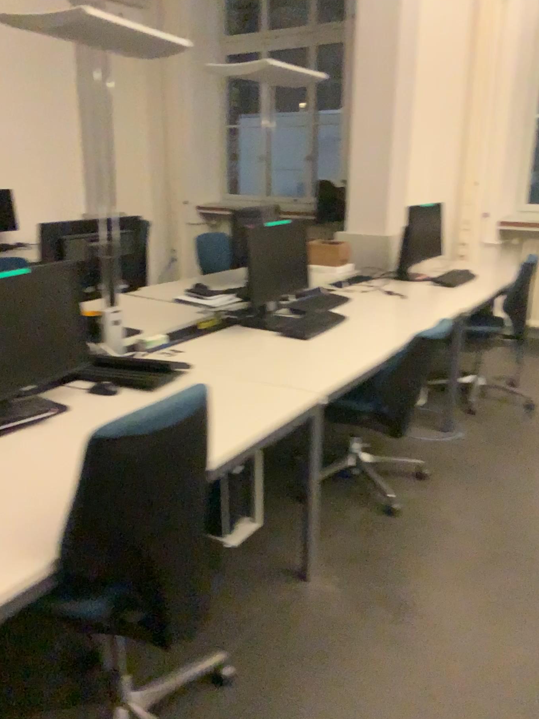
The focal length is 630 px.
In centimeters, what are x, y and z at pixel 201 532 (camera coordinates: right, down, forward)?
(-26, 66, 242)

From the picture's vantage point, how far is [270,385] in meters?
2.21

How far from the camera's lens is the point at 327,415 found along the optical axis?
3.32 m

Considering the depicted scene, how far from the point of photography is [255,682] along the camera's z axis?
1880 mm

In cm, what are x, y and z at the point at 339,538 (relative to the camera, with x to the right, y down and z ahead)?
(29, 73, 260)

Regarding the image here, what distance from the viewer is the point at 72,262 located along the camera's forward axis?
90.4 inches

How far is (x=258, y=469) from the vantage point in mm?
2481

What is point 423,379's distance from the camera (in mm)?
4164

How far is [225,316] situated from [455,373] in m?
1.85

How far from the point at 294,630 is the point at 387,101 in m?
3.74

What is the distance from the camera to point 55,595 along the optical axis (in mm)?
1474

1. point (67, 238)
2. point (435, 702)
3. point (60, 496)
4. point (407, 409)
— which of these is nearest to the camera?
point (60, 496)

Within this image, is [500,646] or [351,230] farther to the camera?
[351,230]

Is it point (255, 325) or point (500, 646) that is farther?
point (255, 325)

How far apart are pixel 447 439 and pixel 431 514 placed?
80 cm

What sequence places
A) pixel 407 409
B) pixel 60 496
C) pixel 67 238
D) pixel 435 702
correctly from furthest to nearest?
1. pixel 407 409
2. pixel 67 238
3. pixel 435 702
4. pixel 60 496

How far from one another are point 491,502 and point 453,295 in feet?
4.19

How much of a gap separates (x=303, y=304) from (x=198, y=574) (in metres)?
1.55

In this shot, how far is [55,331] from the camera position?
2067 millimetres

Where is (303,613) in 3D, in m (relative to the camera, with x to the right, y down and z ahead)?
(0.12, 0.87, 2.17)

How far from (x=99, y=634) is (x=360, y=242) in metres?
3.67

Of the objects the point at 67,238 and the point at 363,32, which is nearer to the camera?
the point at 67,238

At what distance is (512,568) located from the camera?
7.91 ft
